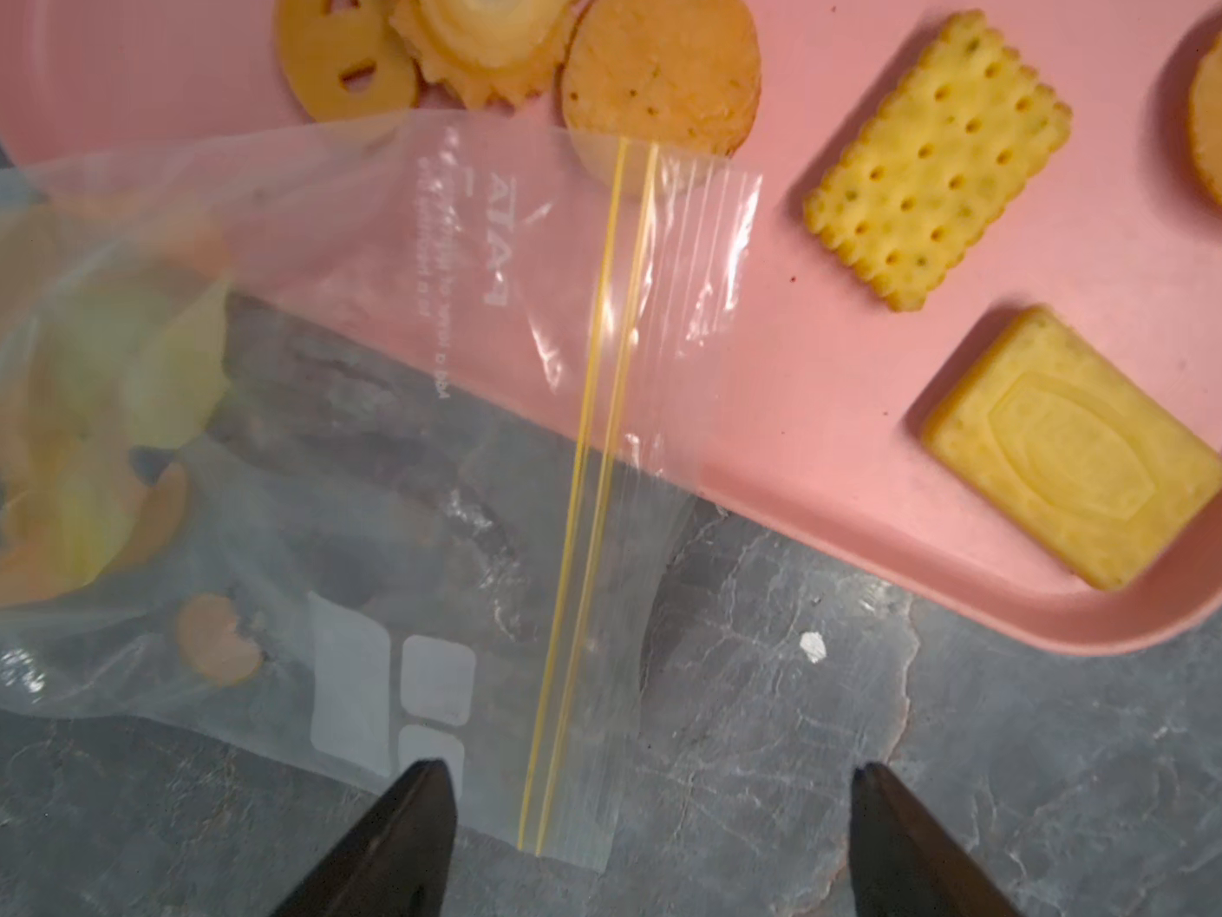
Prompt: Width across the cracker at (953,145), please. I need it in mm.
Response: Best guess: 31 mm.

Prompt: Say the depth of the cracker at (953,145). I need it in mm.
Response: Depth: 116 mm.

